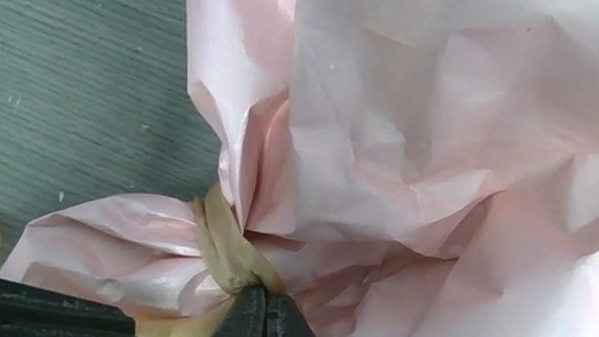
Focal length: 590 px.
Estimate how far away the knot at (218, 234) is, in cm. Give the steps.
Real span ≈ 2.7 cm
Edges: (195, 199), (251, 285)
Apparent span = √((251 − 195)² + (285 − 199)²) = 103 px
Depth = focal length × real span ÷ apparent span = 590 × 2.7 ÷ 103 = 15.5 cm
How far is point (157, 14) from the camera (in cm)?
17.4
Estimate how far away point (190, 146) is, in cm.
18.0
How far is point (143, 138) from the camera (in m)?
0.182
